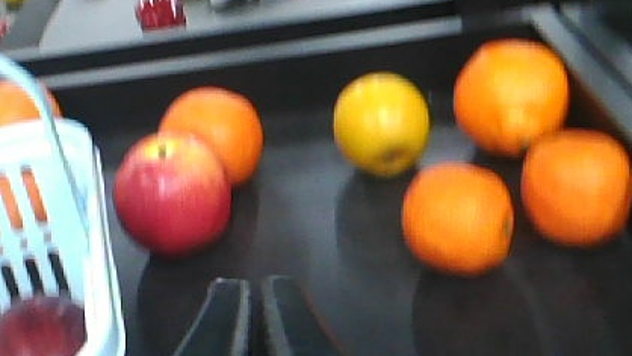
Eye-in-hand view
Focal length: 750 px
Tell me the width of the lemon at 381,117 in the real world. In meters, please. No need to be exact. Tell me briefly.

Looks like 0.09 m.

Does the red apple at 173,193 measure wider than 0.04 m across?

yes

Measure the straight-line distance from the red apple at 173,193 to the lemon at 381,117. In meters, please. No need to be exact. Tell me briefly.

Just about 0.19 m.

